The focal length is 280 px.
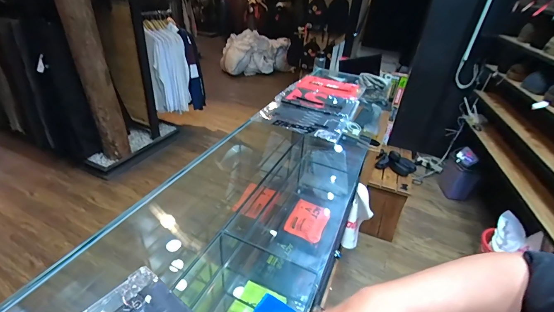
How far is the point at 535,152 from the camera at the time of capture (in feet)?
5.830

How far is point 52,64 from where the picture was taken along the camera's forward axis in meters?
2.230

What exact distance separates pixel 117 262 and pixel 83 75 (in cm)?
155.3

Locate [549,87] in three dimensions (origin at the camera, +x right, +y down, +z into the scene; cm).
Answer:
(178.7, -45.0, 186.8)

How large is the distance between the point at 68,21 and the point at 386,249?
9.615ft

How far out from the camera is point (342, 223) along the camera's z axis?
5.755ft

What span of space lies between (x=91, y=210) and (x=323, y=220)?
6.168ft

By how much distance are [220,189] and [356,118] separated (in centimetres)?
145.0

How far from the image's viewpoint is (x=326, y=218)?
1.704 m

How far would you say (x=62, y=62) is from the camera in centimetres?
224.3

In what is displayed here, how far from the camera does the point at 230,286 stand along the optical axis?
1166 mm

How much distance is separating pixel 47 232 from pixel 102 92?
1.148m

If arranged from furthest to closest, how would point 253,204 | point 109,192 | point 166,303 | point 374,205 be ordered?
point 109,192, point 374,205, point 253,204, point 166,303

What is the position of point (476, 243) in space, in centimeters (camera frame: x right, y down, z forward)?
(166.7, 72.7, 237.6)

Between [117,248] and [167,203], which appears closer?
[117,248]

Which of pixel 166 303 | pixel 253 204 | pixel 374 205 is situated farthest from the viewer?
pixel 374 205

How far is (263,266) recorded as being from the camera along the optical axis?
1.445 metres

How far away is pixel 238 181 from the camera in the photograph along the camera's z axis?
251.0 cm

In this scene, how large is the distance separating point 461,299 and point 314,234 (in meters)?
1.264

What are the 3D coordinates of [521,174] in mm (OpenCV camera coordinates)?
(1588, 120, 1853)

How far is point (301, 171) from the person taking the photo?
6.260 ft

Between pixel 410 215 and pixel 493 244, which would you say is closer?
pixel 493 244
